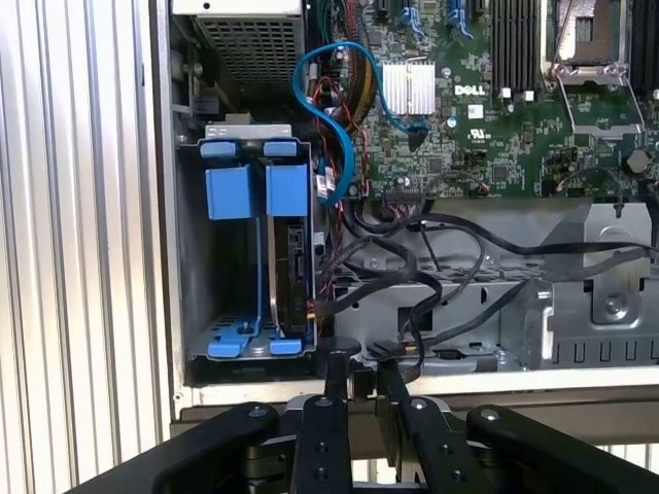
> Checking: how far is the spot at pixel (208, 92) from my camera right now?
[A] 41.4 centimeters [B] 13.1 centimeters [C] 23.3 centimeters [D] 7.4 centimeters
C
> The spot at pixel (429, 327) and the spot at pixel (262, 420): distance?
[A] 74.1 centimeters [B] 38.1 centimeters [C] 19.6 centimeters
C
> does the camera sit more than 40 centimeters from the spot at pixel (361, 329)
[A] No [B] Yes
A
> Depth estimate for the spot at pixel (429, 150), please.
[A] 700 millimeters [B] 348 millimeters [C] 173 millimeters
B
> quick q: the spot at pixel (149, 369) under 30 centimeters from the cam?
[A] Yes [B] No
B
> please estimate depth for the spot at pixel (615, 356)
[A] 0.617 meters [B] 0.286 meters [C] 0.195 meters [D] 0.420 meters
B
